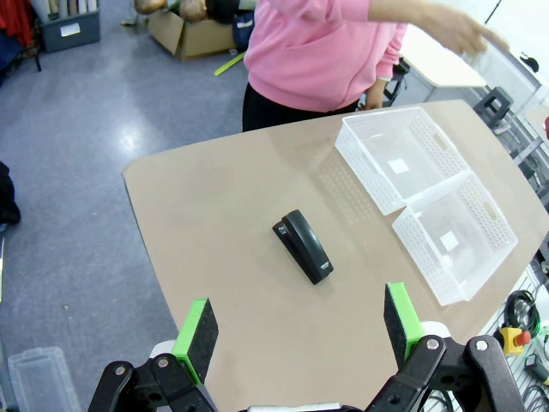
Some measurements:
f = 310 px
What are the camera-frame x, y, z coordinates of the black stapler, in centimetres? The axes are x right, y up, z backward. (3.9, -5.4, -46.8)
